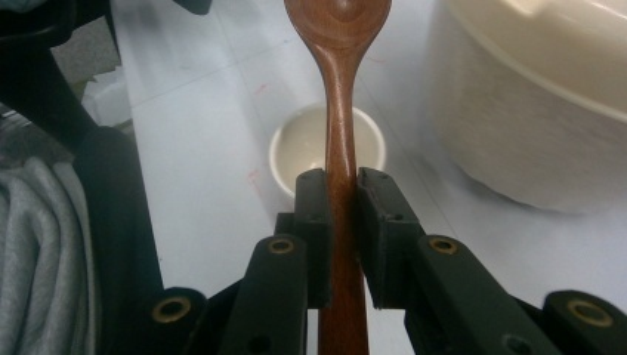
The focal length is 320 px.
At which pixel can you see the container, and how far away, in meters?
[540,111], 0.126 meters

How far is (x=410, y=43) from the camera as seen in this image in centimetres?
28.1

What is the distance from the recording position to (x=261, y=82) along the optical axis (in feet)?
0.939

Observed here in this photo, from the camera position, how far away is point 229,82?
0.952 ft

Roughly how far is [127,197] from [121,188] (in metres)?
0.014

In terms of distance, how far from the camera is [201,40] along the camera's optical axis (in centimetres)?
31.3

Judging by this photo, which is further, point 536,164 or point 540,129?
point 536,164

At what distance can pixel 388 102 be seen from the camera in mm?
261

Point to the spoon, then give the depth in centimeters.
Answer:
[340,133], 10.3 centimeters

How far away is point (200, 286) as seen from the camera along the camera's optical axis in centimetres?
22.5

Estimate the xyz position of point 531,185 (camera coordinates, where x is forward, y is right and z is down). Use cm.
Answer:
(17.1, 11.7, 0.5)

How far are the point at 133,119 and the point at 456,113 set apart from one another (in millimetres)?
264

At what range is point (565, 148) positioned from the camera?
13.4 cm

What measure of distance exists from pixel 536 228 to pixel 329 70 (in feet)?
0.609

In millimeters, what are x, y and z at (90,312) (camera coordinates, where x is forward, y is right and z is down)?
(295, -205, 126)

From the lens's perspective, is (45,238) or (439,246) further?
(45,238)

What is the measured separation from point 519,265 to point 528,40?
0.514 feet

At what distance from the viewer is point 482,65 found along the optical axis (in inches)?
5.37

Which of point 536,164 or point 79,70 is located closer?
point 536,164
